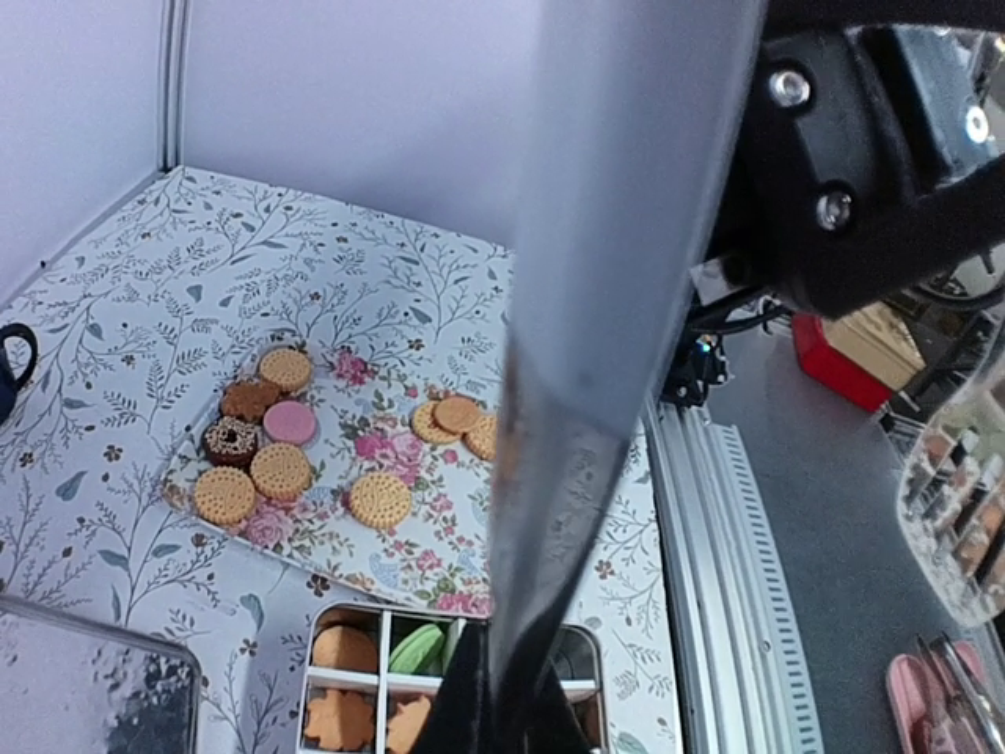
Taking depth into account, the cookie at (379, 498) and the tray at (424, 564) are 6 centimeters apart.
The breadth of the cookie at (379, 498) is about 5 centimeters.
